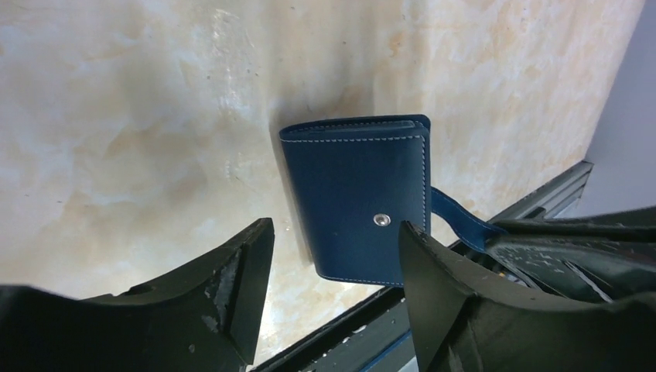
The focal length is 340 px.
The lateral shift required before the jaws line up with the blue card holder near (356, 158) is 0.4in right.
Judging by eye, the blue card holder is 6.5in from the camera.
